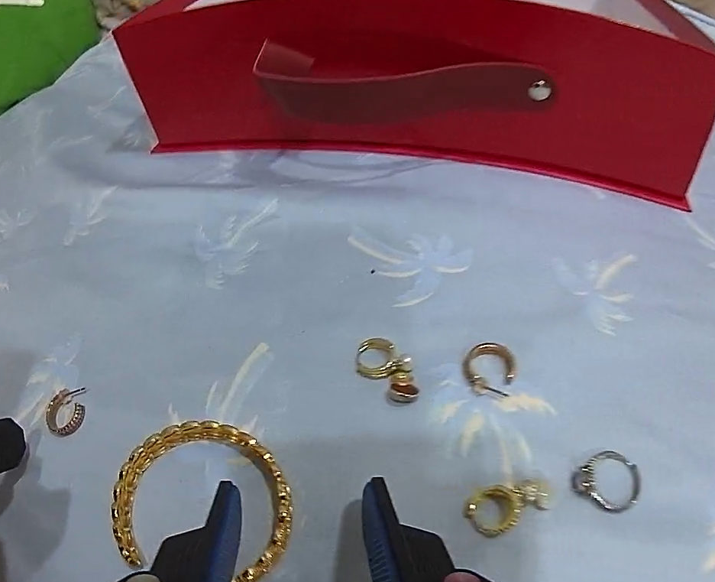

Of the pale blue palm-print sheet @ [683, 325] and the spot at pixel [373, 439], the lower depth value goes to the spot at pixel [373, 439].
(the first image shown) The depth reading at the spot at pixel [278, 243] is 21 centimeters.
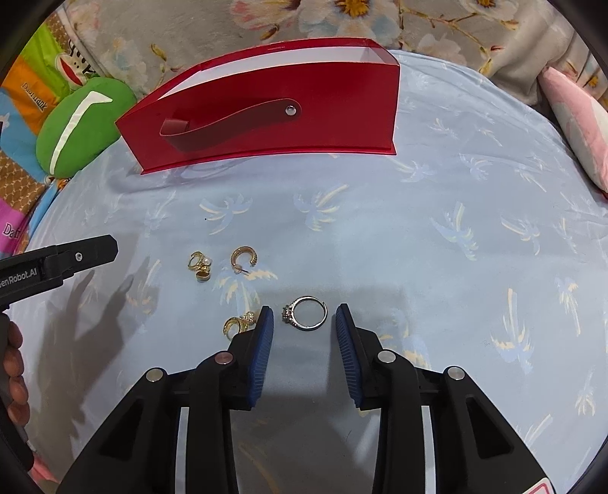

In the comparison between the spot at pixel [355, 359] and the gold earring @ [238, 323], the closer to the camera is the spot at pixel [355, 359].
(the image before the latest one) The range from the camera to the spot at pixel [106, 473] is 14 centimeters.
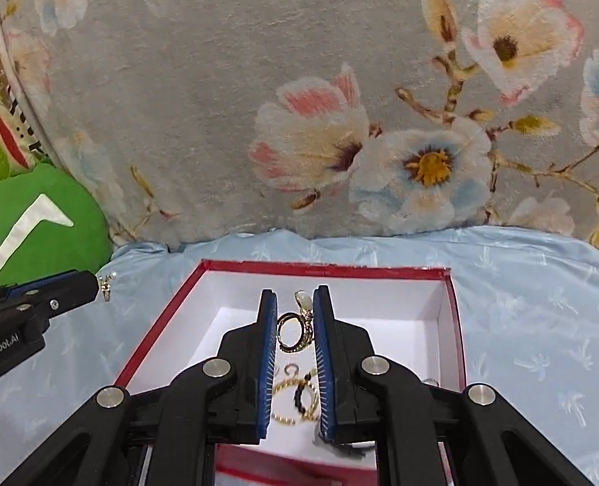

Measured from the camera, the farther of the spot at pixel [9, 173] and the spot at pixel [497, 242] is the spot at pixel [9, 173].
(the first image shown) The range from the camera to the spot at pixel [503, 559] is 11 centimeters.
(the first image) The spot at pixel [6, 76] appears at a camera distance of 46 centimeters.
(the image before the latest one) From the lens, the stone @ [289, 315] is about 13 centimeters away.
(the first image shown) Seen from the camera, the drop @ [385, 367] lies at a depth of 16 centimeters.
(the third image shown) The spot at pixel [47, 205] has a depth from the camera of 57 centimeters.
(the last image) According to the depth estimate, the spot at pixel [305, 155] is 48 centimeters from the camera.
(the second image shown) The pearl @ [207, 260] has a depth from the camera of 16 centimeters.
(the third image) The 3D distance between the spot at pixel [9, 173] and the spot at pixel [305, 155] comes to 66 centimeters.
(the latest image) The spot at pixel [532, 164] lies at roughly 41 centimeters from the camera.
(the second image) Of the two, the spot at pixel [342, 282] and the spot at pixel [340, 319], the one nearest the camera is the spot at pixel [340, 319].
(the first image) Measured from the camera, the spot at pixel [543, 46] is 19 centimeters away.
